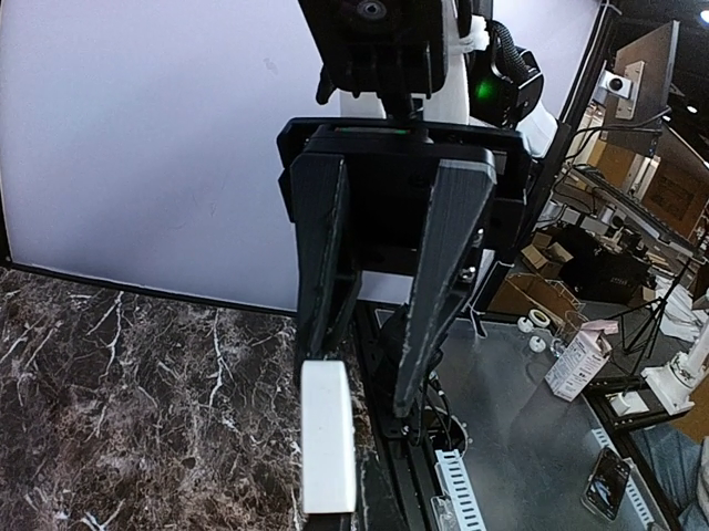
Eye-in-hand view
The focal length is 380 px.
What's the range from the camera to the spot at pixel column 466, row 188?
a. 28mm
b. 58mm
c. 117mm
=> c
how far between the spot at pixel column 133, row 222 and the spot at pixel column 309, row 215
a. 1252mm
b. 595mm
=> b
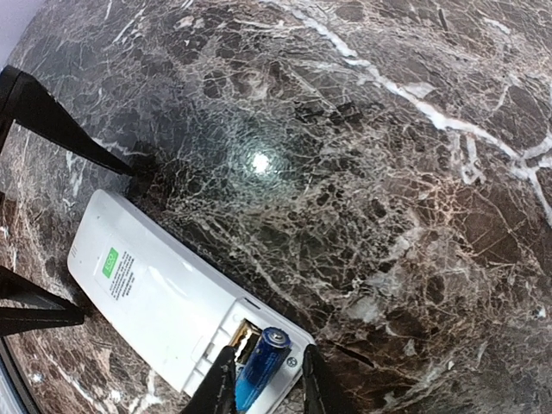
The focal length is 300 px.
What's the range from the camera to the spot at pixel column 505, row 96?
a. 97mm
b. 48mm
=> a
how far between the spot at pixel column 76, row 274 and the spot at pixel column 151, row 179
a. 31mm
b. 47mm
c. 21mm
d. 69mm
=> d
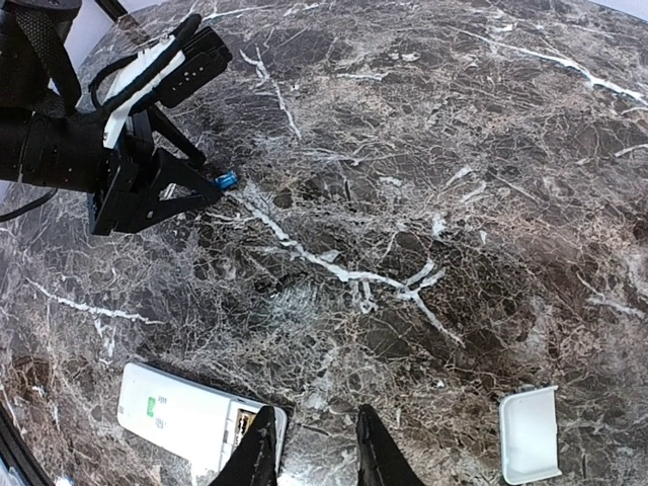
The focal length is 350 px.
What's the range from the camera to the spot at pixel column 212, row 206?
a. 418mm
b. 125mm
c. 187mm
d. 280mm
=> d
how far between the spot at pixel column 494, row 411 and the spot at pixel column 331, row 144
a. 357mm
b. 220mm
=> b
